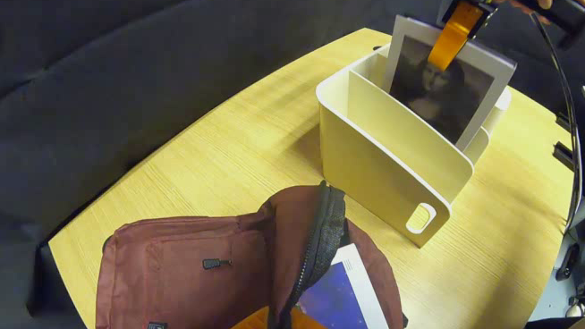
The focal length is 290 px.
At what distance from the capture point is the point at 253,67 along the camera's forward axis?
2.002 feet

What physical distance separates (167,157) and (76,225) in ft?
0.841

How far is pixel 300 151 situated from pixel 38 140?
451 mm

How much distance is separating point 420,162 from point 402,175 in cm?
11.1

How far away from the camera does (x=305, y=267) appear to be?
0.140m

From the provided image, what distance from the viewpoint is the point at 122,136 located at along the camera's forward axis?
0.440 meters

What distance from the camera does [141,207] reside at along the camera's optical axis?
1.560ft

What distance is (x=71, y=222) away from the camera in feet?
1.485

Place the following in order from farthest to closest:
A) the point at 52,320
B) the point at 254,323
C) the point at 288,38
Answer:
the point at 288,38
the point at 52,320
the point at 254,323

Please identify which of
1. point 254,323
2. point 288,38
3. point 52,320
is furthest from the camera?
point 288,38

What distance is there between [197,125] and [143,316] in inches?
17.88

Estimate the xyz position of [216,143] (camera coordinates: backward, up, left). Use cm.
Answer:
(-56.3, 5.0, 15.3)

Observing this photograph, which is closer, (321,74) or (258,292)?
(258,292)

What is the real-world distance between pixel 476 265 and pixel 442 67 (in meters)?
0.348

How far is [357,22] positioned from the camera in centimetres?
82.3

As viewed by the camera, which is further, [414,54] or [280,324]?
[414,54]

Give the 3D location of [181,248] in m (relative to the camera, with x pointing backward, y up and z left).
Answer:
(-0.321, -0.116, 0.138)

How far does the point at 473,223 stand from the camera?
0.424m

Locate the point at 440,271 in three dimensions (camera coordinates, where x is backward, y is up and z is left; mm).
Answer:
(-377, -180, -237)

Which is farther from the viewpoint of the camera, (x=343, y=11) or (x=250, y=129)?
(x=343, y=11)

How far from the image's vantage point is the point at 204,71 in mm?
493

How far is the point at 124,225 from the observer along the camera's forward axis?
0.317m
